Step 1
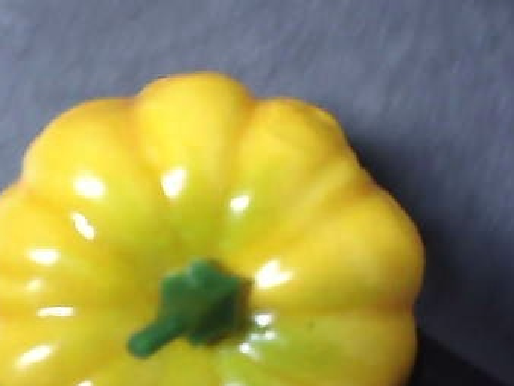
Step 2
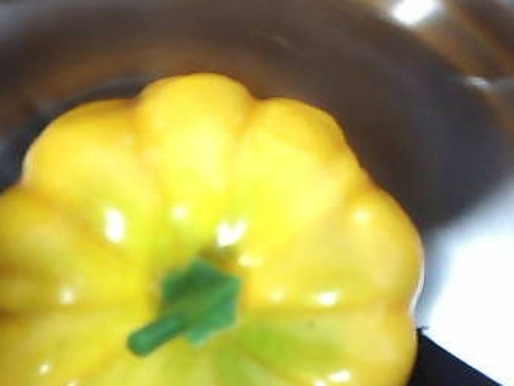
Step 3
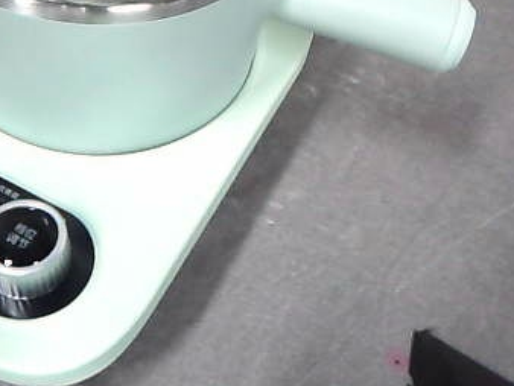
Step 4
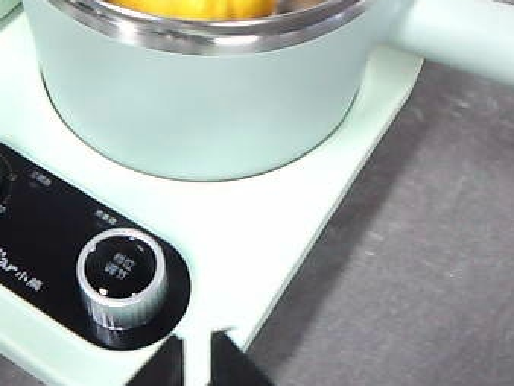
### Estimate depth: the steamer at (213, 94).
I'd say 24.4 cm.

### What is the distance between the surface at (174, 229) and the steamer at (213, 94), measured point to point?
It's about 6.5 cm.

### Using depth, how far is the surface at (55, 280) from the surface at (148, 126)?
The distance is about 7.0 cm.

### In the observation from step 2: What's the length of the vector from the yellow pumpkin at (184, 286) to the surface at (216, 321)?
Best guess: 0.6 cm.

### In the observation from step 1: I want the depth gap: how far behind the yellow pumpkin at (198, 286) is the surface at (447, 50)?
Around 6.8 cm, I think.

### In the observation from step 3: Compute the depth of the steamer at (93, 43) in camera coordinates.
Depth: 23.9 cm.

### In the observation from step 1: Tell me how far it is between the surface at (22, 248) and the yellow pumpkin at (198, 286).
2.6 cm

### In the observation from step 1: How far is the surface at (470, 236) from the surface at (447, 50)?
approx 4.2 cm

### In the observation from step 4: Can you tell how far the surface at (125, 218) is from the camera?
27.8 cm.

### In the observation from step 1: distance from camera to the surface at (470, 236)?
I'd say 15.5 cm.

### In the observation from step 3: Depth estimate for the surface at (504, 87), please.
It's 43.9 cm away.

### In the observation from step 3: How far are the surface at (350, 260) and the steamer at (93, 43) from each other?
17.9 cm or so.

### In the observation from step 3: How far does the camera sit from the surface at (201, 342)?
Roughly 31.8 cm from the viewpoint.

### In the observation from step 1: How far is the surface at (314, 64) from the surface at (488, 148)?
Close to 4.3 cm.

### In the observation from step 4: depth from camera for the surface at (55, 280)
The depth is 26.0 cm.

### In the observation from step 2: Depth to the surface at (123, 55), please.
Its depth is about 12.4 cm.

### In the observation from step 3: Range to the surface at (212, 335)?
Around 32.1 cm.

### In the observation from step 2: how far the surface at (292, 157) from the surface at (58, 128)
Close to 3.4 cm.

